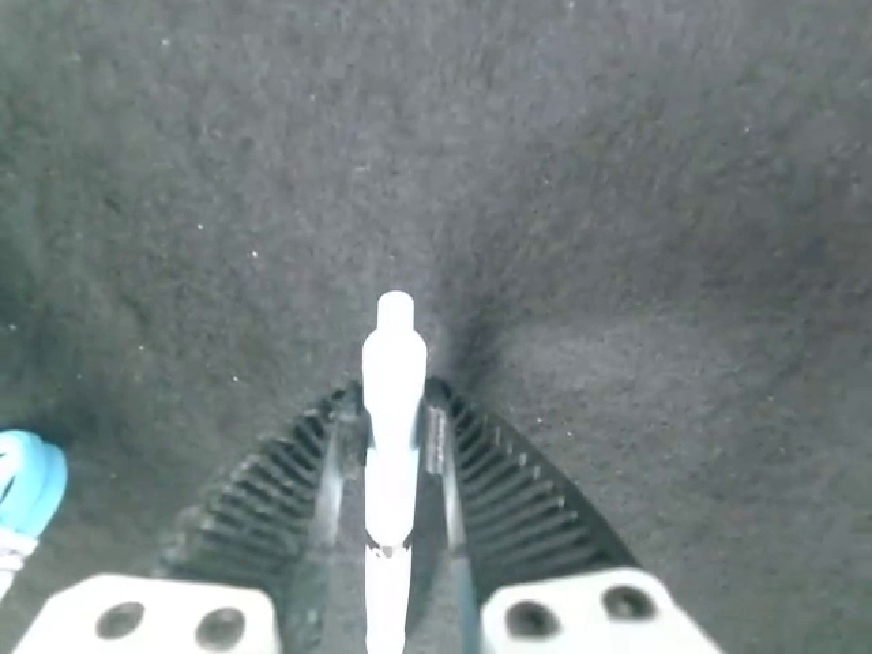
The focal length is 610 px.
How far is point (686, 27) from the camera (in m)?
0.11
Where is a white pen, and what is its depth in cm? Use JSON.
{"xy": [395, 350], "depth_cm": 12.1}
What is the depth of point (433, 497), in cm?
16.3
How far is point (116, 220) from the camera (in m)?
0.13
